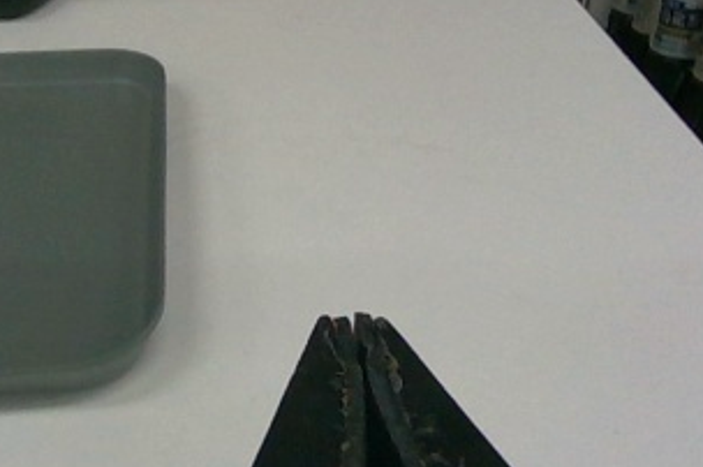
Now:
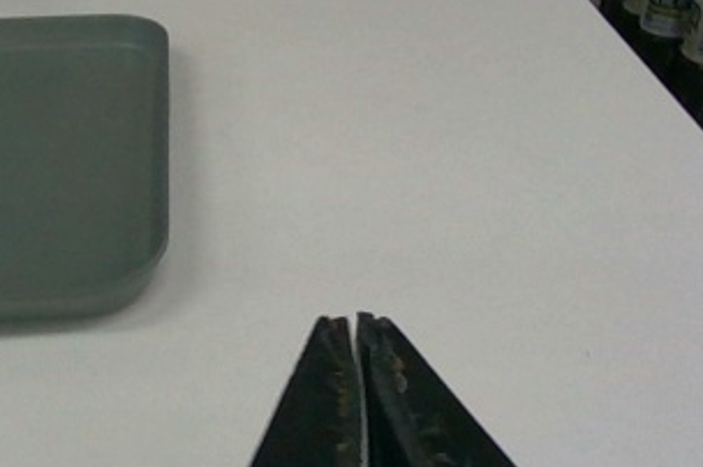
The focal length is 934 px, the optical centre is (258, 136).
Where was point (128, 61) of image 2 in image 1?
[123, 99]
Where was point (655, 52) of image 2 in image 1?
[665, 73]
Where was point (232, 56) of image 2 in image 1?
[233, 92]
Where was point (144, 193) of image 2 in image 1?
[140, 247]
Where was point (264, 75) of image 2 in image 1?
[267, 113]
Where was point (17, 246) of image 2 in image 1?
[3, 307]
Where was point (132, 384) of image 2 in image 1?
out of view
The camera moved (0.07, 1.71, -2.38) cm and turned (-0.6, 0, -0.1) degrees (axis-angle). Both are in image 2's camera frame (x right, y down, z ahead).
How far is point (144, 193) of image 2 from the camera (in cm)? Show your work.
In image 1: (140, 247)
Lens distortion: small
Without the rotation = (140, 247) rotated by (0.6, 0, 0.1) degrees = (140, 237)
Disparity in y = 237 − 193 = 44 px
Pixels from centre = 237 − 136 = 101 px
Depth = (focal length × move down − pixels from centre × move ahead) / disparity = (934 × 1.71 − 101 × (-2.38)) / 44 = (1597.14 − (-240.38)) / 44 = 1837.52 / 44 = 41.8 cm
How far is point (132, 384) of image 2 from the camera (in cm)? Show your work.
In image 1: out of view, so can't triangulate
Estimated depth ≈ 31.5 cm
